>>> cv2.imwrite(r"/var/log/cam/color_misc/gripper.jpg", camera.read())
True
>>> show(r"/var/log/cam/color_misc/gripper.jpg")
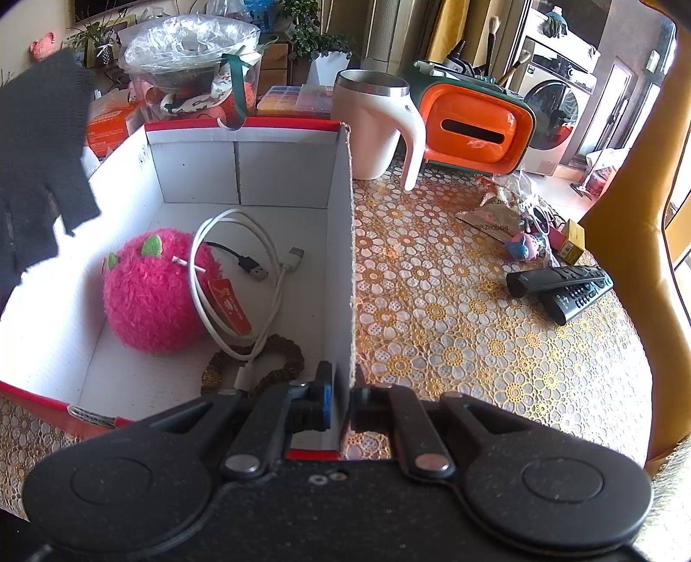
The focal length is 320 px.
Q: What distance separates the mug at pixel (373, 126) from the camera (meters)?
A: 0.331 m
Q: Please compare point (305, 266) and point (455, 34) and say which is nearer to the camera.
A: Point (305, 266)
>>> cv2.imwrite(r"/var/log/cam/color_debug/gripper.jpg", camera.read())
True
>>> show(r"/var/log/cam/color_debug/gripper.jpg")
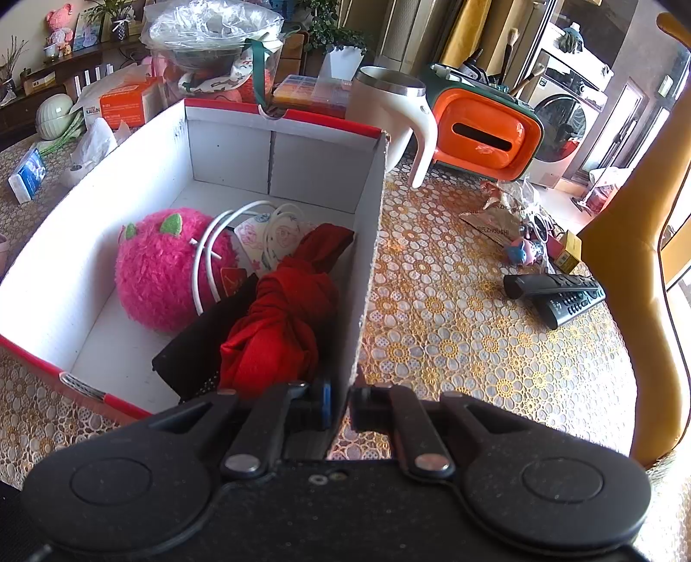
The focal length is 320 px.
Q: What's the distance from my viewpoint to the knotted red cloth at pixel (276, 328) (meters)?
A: 0.159 m
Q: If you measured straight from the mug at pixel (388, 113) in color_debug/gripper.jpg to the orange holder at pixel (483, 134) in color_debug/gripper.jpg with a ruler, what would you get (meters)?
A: 0.167 m
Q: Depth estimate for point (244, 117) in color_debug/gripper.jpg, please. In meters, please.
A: 0.267 m
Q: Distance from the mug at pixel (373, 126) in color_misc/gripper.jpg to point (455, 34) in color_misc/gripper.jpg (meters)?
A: 1.352 m
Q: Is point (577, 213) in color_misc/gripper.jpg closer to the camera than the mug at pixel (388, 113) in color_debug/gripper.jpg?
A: Nope
